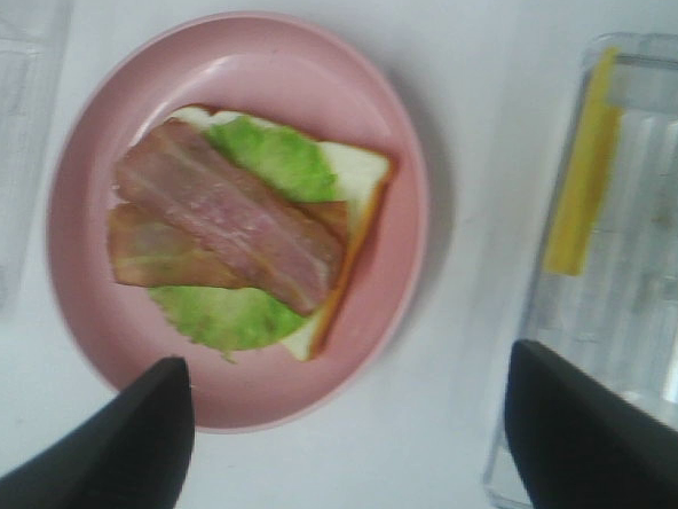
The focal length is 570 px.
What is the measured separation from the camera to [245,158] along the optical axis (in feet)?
0.928

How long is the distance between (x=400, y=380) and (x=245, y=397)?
3.18 inches

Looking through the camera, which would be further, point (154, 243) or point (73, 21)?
point (73, 21)

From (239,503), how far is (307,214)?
166 mm

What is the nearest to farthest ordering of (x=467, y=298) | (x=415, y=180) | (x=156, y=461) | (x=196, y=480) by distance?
(x=156, y=461)
(x=415, y=180)
(x=467, y=298)
(x=196, y=480)

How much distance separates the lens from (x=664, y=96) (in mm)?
266

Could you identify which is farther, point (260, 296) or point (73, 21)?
point (73, 21)

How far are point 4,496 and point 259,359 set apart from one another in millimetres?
233

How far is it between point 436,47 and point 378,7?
0.124 feet

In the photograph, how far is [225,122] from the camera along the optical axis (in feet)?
0.947

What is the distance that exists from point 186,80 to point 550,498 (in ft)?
0.903

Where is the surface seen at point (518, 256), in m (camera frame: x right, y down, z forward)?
(0.088, 0.001, 0.283)

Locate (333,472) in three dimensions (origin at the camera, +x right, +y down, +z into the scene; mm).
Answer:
(-3, 115, 306)

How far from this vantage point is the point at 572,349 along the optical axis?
0.910 ft

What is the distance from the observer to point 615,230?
271 millimetres

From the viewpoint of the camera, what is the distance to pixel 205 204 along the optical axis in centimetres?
28.4

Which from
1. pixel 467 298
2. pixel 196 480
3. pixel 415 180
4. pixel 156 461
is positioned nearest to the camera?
pixel 156 461

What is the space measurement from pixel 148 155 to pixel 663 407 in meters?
0.277

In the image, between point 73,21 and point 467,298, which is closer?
point 467,298

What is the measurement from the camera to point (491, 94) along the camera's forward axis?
0.926 ft

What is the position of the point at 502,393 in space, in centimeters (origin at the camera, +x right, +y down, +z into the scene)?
(8.1, 6.9, 28.6)

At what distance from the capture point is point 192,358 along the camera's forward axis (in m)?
0.315

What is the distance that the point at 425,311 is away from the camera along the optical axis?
0.293 meters
